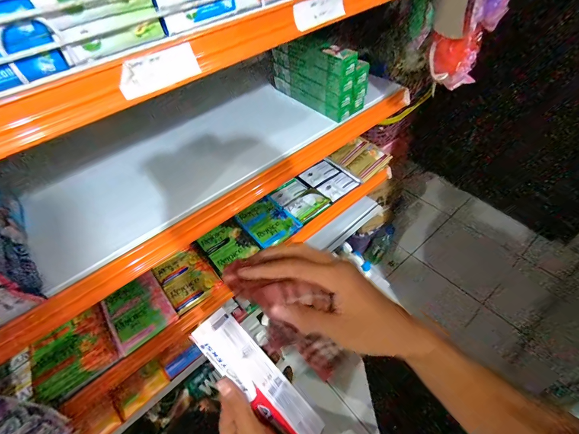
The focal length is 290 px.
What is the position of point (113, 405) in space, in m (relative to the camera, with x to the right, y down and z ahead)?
(-0.336, 0.361, 0.562)

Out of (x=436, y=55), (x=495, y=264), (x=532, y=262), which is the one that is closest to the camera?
(x=436, y=55)

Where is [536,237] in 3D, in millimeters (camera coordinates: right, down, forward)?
(659, 54, 783)

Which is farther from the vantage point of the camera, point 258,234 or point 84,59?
point 258,234

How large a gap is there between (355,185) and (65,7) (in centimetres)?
56.1

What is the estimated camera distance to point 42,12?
216 millimetres

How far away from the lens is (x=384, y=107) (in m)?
0.563

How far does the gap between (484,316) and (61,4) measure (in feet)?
4.098

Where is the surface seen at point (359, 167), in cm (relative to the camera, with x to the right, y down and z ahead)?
(16.3, -11.6, 68.2)

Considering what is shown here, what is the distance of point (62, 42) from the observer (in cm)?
23.1

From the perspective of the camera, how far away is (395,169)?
92.7 centimetres

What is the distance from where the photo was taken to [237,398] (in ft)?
0.984

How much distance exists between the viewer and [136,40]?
0.263 m

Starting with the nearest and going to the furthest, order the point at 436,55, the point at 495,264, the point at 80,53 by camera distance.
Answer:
the point at 80,53, the point at 436,55, the point at 495,264

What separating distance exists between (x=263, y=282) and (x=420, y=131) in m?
0.678

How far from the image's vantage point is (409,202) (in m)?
0.985

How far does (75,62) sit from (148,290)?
38.2cm

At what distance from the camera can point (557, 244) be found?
0.749m

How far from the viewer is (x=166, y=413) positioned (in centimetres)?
69.5

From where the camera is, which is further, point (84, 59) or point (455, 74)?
point (455, 74)

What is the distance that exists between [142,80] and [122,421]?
62.0cm

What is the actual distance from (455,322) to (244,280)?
41.79 inches
